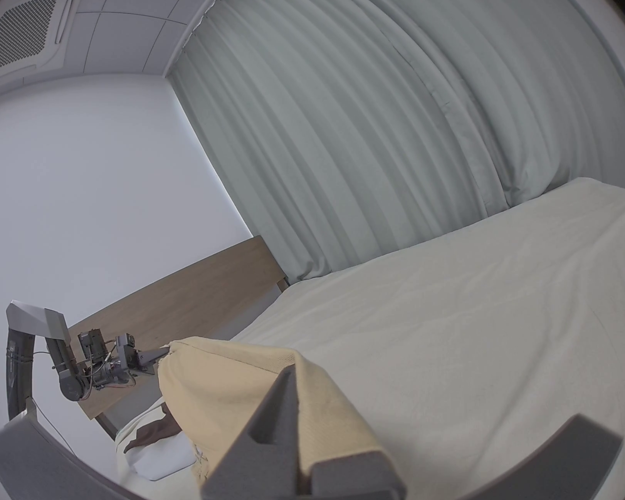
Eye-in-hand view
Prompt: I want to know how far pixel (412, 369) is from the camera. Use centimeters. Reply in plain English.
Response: The distance from the camera to pixel (412, 369) is 32.1 centimeters.

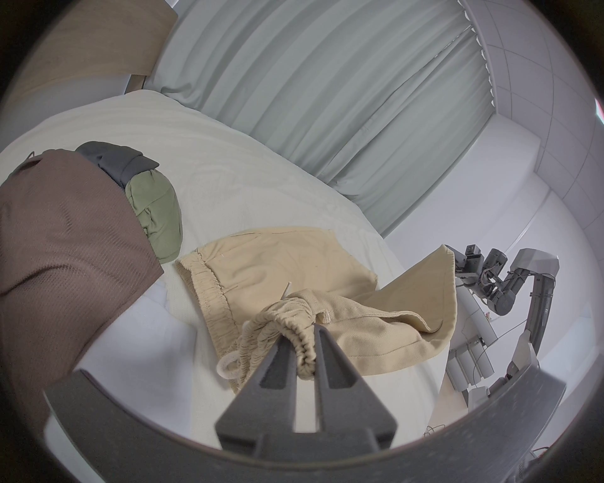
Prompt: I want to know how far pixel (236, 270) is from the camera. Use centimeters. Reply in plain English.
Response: The distance from the camera to pixel (236, 270) is 20.1 centimeters.

